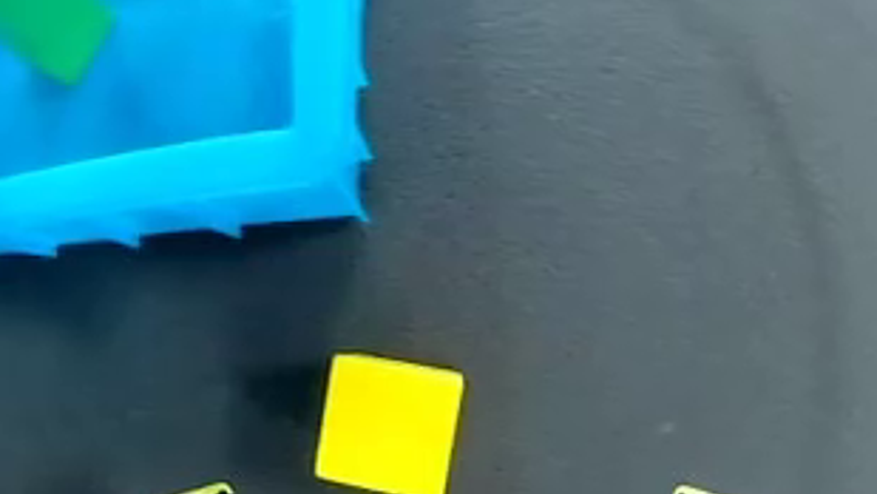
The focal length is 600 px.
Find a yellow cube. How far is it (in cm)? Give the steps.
Position in the image: (395, 410)
Edges: (325, 415), (454, 438)
Apparent span = √((454 − 325)² + (438 − 415)²) = 131 px
Actual span ≈ 3.0 cm
Distance = focal length × actual span ÷ apparent span = 600 × 3.0 ÷ 131 = 13.7 cm
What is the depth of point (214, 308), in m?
0.167
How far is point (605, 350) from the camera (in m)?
0.165
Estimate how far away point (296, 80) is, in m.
0.098
